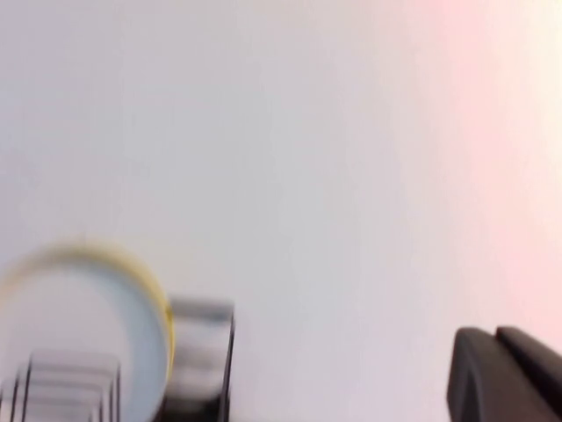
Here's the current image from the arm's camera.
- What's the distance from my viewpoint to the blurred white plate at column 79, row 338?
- The depth is 0.531 m.
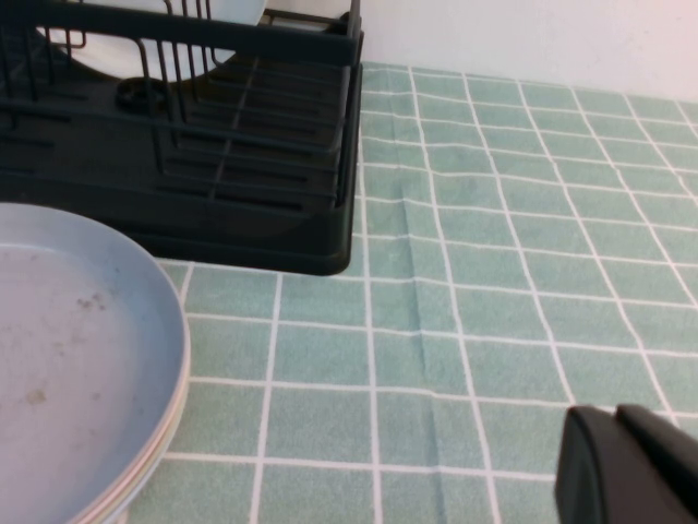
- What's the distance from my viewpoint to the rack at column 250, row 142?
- The depth is 0.441 m.
